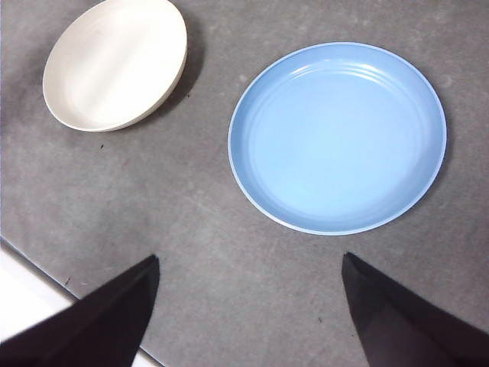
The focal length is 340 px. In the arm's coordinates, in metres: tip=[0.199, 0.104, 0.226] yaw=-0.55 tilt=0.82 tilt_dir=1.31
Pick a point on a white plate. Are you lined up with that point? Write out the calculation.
White plate: at (114, 65)
Going straight down, the gripper lands at: (317, 305)
Offset right in the picture ≈ -0.235 m
Offset up in the picture ≈ 0.296 m
Picture right, in the arm's axes = (cos(yaw), sin(yaw)) = (cos(-0.55), sin(-0.55)) = (0.853, -0.523)
Picture up, in the arm's axes = (-sin(yaw), cos(yaw)) = (0.523, 0.853)
Move = offset right * picture right + offset up * picture up = -0.235 * (0.853, -0.523) + 0.296 * (0.523, 0.853) = (-0.046, 0.375) m
Goal = tip + move = (0.199, 0.104) + (-0.046, 0.375) = (0.153, 0.479) m
Distance to move = sqrt((-0.046)^2 + 0.375^2) = 0.378 m
Lined up (within 0.02 m)? 0.378 >= 0.02, so no
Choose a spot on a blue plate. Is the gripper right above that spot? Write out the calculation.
Blue plate: at (337, 141)
Going straight down, the gripper lands at: (317, 305)
Offset right in the picture ≈ 0.032 m
Offset up in the picture ≈ 0.154 m
Picture right, in the arm's axes = (cos(yaw), sin(yaw)) = (cos(-0.55), sin(-0.55)) = (0.853, -0.523)
Picture up, in the arm's axes = (-sin(yaw), cos(yaw)) = (0.523, 0.853)
Move = offset right * picture right + offset up * picture up = 0.032 * (0.853, -0.523) + 0.154 * (0.523, 0.853) = (0.108, 0.115) m
Goal = tip + move = (0.199, 0.104) + (0.108, 0.115) = (0.307, 0.219) m
Distance to move = sqrt(0.108^2 + 0.115^2) = 0.158 m
Lined up (within 0.02 m)? 0.158 >= 0.02, so no
